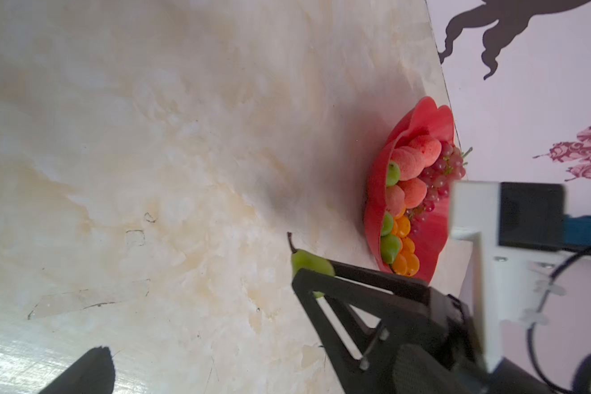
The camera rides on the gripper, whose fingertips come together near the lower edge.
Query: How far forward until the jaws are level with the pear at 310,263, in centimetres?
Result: 10.8 cm
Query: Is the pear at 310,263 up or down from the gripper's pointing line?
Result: down
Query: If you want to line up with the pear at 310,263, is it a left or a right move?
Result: right
